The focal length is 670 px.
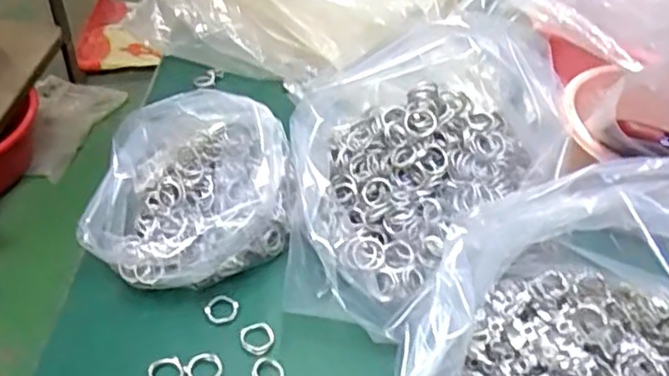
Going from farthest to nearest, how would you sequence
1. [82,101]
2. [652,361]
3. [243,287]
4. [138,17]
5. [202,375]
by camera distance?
[82,101] → [138,17] → [243,287] → [202,375] → [652,361]

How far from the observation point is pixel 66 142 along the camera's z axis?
157.5cm

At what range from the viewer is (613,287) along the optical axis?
1.307ft

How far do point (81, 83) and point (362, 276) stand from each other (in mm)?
1454

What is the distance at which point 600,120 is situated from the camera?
481mm

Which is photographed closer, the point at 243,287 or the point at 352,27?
the point at 243,287

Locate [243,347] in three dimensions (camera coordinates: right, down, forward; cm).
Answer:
(-6.0, 10.4, 44.0)

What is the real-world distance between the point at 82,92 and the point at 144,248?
1327 millimetres

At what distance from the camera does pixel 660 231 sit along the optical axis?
0.359m

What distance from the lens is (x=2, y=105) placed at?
136.9 cm

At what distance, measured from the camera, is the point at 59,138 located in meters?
1.570

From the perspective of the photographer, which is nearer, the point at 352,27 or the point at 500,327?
the point at 500,327

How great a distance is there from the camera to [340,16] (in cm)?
64.3

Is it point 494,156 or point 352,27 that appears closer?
point 494,156

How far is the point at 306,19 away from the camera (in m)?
0.628

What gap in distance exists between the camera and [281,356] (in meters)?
0.435

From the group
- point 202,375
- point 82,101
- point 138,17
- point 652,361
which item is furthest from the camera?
point 82,101

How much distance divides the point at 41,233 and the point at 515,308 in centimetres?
124.3

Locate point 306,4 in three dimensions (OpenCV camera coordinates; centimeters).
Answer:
(-2.6, -17.3, 62.1)

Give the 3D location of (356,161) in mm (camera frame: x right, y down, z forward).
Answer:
(16, -20, 494)

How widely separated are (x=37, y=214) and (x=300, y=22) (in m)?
1.021

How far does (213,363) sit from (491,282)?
0.181 metres

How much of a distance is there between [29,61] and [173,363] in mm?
1495
